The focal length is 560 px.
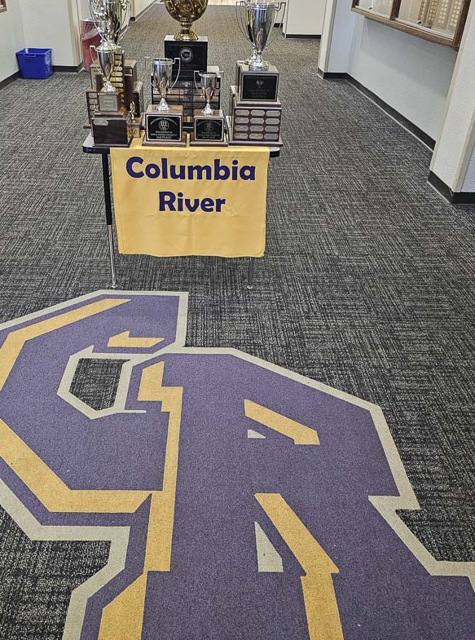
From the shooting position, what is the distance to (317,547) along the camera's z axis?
172cm

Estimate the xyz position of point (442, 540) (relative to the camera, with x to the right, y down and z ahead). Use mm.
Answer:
(641, 690, 1769)

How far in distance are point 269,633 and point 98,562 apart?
53 cm

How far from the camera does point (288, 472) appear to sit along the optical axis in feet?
6.46

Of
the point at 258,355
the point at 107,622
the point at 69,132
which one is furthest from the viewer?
the point at 69,132

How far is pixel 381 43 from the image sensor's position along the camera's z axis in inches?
256

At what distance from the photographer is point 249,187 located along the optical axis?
2.73 meters

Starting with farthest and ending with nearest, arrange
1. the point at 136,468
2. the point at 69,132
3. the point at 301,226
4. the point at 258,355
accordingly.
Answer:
the point at 69,132
the point at 301,226
the point at 258,355
the point at 136,468

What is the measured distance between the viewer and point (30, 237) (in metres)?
3.45

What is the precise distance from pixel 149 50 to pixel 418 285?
771cm

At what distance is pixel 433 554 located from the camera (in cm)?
172

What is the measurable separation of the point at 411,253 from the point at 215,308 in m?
1.39

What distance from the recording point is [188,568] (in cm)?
164

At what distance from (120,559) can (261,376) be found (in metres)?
1.00

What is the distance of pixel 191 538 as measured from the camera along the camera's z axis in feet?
5.65

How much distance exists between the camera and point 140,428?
212 cm

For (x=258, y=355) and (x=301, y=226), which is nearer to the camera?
(x=258, y=355)

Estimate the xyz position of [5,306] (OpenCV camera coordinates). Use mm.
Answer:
(-1174, -70, 2798)

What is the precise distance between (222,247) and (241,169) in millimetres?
412

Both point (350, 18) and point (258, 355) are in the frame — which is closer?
point (258, 355)

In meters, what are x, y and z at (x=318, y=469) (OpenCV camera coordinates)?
(0.28, 0.53, 1.99)

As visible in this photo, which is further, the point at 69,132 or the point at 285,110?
the point at 285,110

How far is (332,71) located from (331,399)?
6.75 meters
